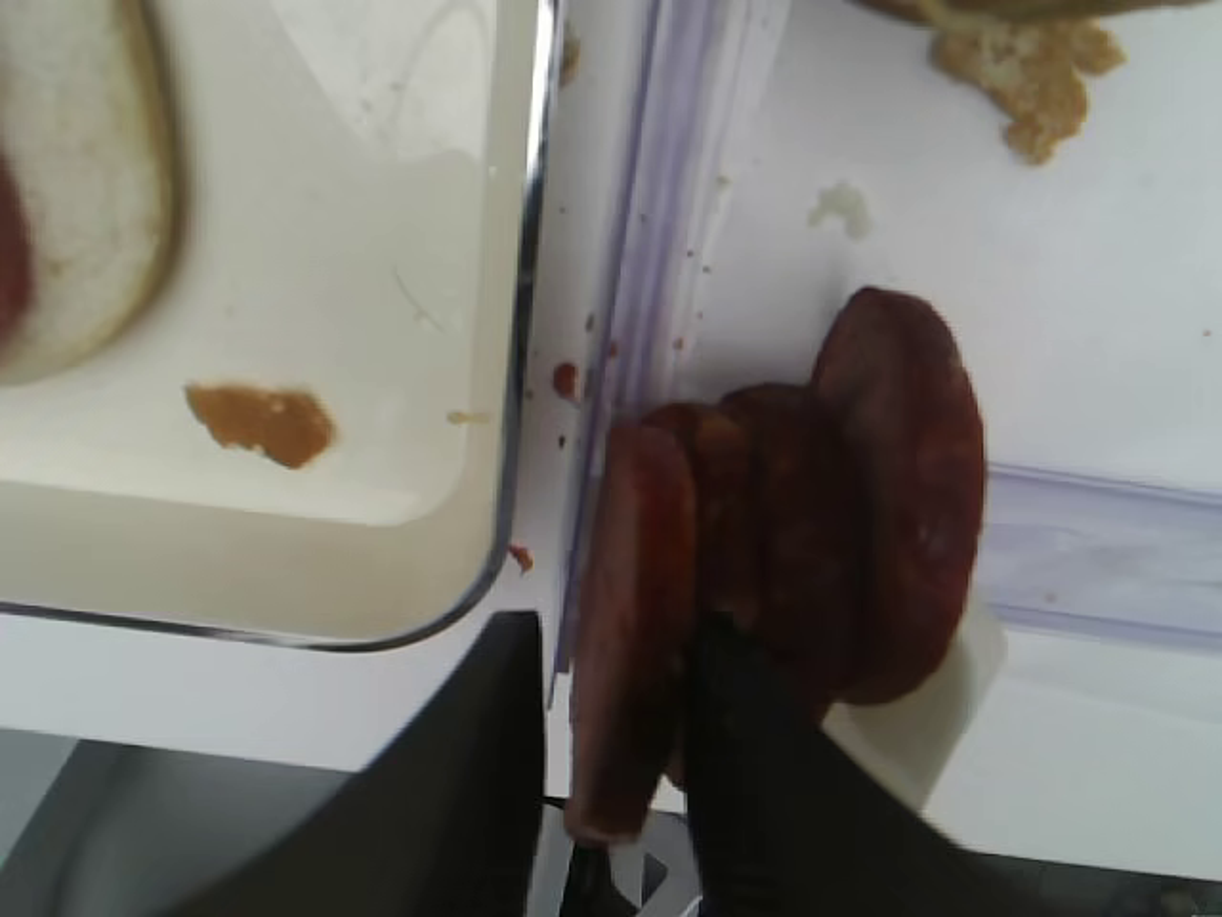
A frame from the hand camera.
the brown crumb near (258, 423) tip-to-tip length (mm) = 24
